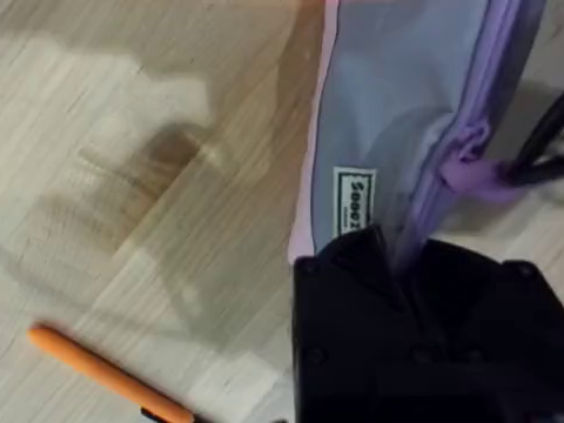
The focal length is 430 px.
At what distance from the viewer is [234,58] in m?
0.229

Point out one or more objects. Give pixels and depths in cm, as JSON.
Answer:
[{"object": "orange pen", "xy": [106, 376], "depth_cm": 25.1}]

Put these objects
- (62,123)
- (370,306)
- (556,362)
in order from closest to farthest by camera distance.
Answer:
1. (556,362)
2. (370,306)
3. (62,123)

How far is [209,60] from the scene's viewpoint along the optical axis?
0.226 meters

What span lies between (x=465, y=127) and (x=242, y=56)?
0.124 m

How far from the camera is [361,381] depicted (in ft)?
0.364

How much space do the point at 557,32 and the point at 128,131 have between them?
26.8cm

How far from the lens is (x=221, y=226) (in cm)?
25.1

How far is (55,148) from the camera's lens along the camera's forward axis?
0.220 meters

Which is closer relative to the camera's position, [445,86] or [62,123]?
[445,86]

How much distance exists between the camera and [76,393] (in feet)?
0.841

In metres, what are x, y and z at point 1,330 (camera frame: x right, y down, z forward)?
(-0.155, 0.066, 0.237)

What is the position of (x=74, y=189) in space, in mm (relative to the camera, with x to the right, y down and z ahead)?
(-109, -11, 227)

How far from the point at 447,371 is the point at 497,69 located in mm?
110

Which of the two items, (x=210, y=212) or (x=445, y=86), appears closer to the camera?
(x=445, y=86)

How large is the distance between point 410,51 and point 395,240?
0.076 m

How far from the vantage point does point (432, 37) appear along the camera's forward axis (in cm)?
16.6

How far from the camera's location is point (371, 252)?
0.545ft
